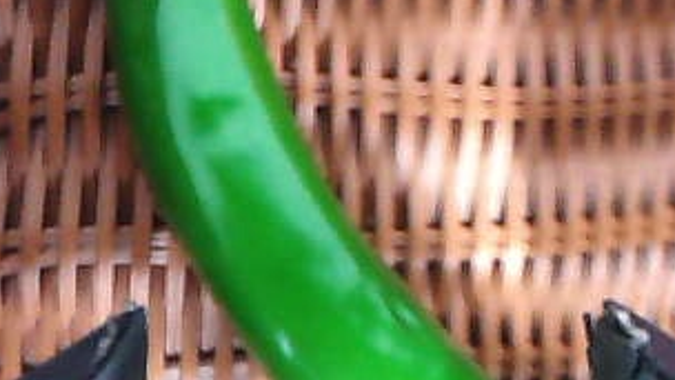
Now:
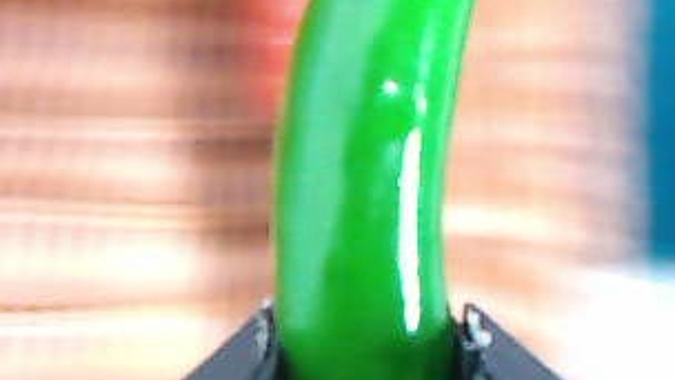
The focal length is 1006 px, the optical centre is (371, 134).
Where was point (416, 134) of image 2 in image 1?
moved
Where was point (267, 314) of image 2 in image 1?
moved
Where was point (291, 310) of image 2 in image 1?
moved
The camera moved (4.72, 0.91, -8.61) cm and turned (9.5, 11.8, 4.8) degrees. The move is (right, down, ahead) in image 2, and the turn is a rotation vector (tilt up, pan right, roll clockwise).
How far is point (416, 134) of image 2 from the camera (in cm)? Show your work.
Match in image 1: it moved, so can't triangulate
Depth by eye: about 12.5 cm
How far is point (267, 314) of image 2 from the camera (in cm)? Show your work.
Match in image 1: it moved, so can't triangulate
Depth by eye: about 13.8 cm
